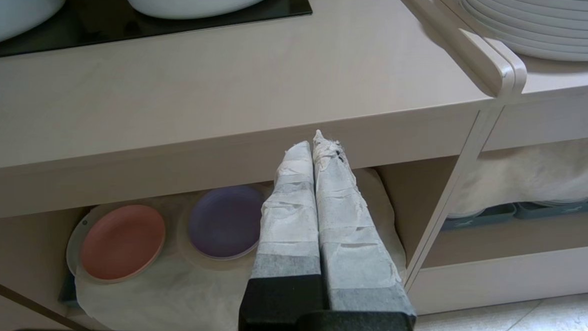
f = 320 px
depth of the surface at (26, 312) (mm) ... 614
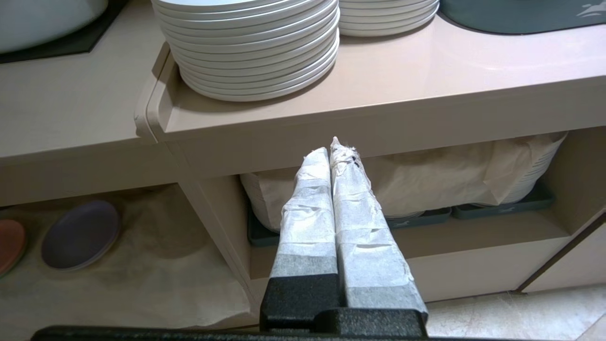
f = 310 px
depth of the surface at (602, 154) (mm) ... 633
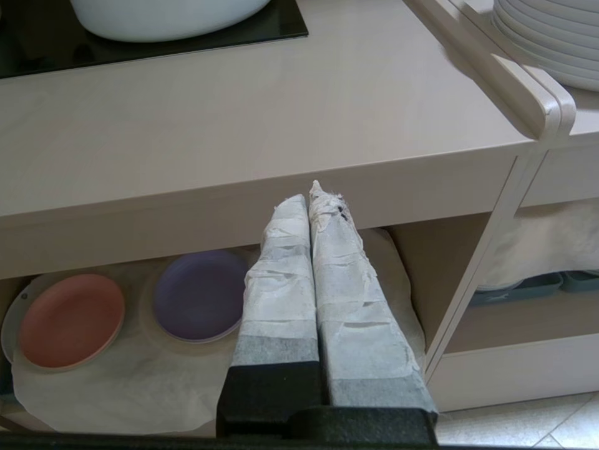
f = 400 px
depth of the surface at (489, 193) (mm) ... 414
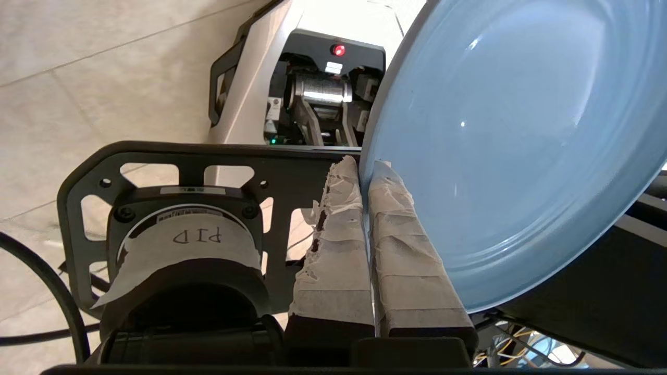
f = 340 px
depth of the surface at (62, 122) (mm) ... 909
